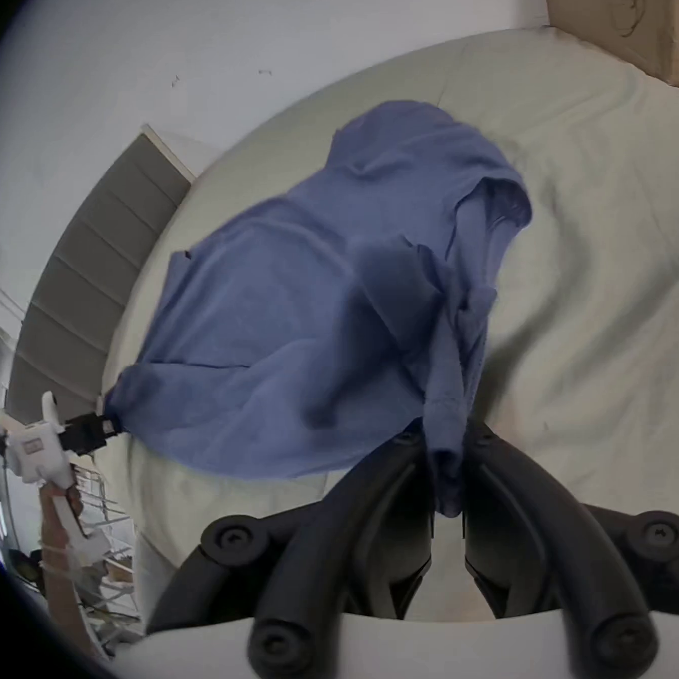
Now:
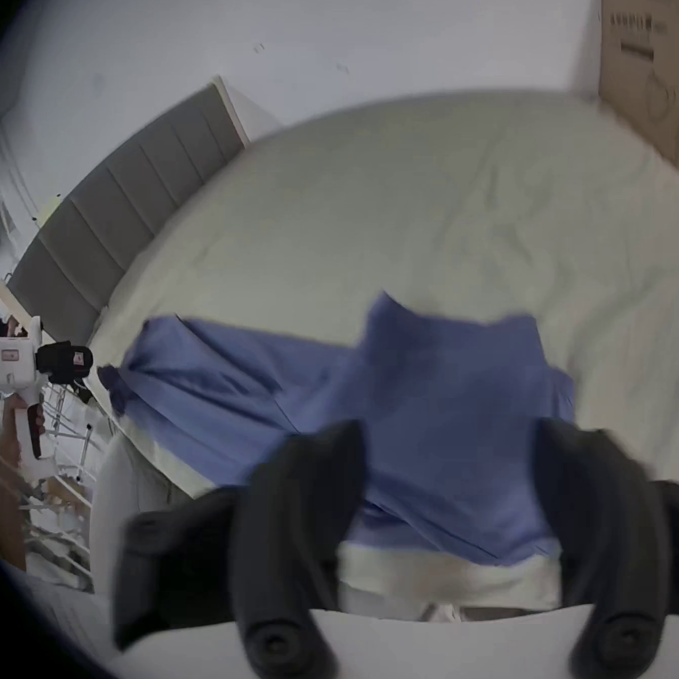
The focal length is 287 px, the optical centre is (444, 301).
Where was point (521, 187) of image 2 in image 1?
[484, 140]
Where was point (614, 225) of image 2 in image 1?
[620, 164]
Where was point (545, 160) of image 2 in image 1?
[507, 101]
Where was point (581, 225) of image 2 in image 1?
[577, 172]
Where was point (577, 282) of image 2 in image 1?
[594, 262]
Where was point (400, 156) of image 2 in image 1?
[333, 145]
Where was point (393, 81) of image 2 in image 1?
[321, 69]
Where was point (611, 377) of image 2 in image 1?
[670, 409]
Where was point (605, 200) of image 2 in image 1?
[598, 133]
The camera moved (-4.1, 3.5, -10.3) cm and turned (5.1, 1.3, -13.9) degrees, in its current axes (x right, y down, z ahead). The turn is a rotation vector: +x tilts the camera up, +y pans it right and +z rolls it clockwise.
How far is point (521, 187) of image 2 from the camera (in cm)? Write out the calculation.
Match in image 1: (484, 140)
Lens distortion: too large to triangulate
Depth by eye ≈ 41.2 cm
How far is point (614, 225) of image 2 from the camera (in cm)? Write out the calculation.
Match in image 1: (620, 164)
Lens distortion: too large to triangulate
Depth by eye ≈ 34.1 cm
